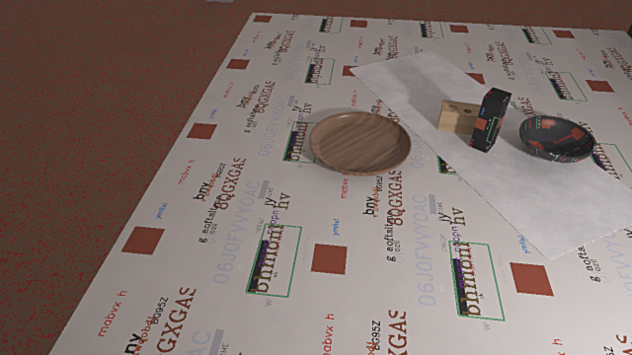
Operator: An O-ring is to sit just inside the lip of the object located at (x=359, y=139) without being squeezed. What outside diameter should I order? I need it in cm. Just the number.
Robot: 17.7
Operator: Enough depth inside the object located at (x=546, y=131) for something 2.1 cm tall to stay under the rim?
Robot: yes
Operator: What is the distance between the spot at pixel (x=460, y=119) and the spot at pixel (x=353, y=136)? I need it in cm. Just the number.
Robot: 19.9
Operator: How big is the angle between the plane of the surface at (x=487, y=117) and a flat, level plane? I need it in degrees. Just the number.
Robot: 90
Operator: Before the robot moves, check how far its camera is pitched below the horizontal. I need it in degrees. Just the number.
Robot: 42
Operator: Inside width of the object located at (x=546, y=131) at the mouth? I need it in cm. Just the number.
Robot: 11.6
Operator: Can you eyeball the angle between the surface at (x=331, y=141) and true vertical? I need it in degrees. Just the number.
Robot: 90
